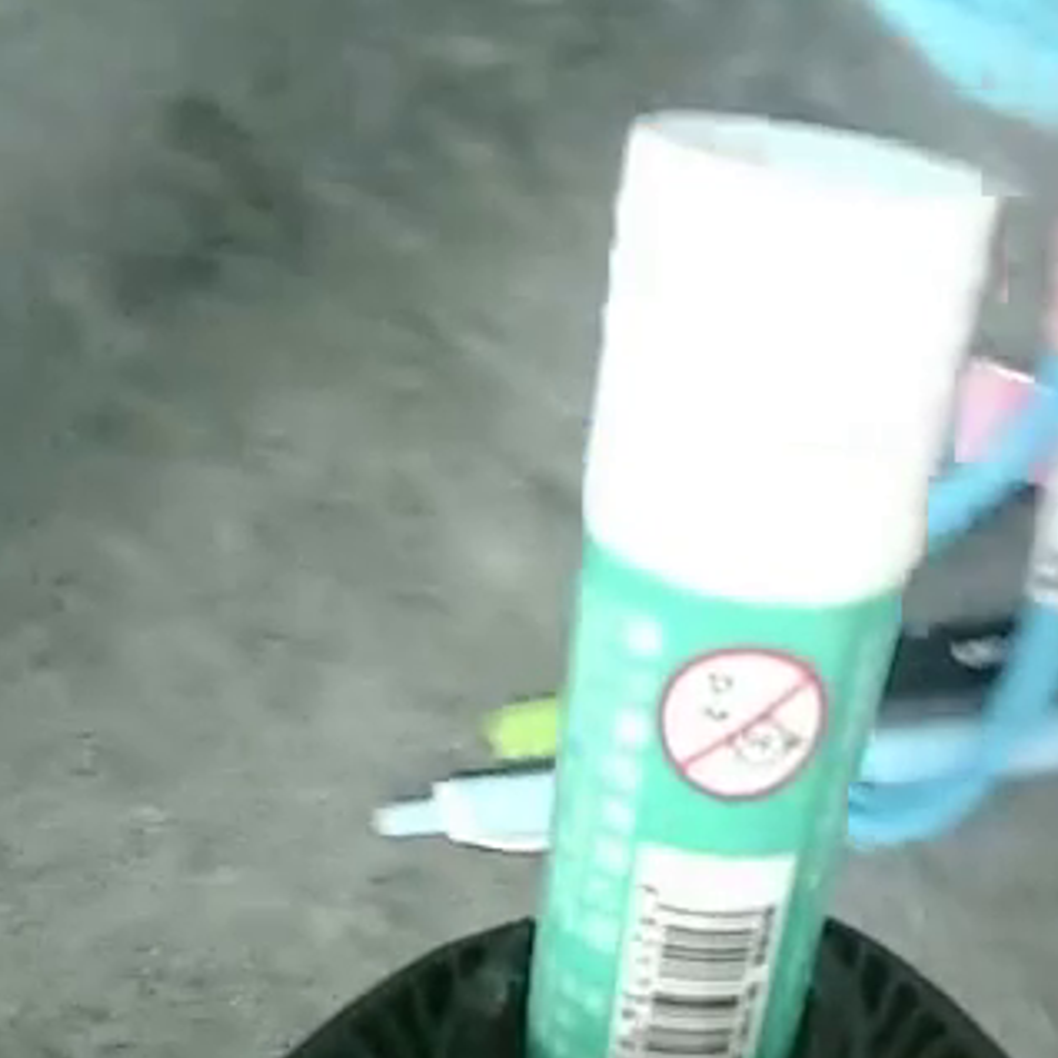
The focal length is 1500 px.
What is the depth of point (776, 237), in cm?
8.3
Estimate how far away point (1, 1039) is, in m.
0.25
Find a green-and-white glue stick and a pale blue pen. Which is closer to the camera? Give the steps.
Green-and-white glue stick: pixel (800, 271), depth ~ 8.4 cm
Pale blue pen: pixel (497, 810), depth ~ 23.9 cm
Compare the depths: 8.4 < 23.9
Closer: green-and-white glue stick
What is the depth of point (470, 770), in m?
0.25
